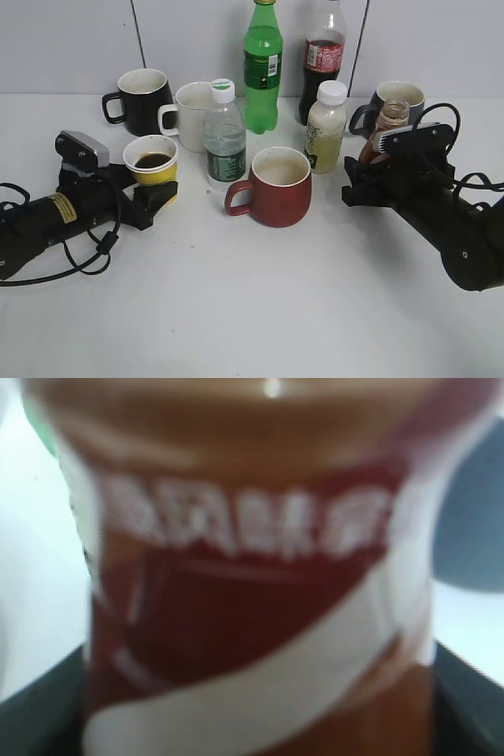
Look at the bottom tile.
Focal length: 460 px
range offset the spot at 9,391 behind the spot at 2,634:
139 millimeters
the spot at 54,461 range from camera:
261 millimeters
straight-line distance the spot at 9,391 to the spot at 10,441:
68 millimeters
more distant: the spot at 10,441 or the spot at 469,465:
The spot at 10,441
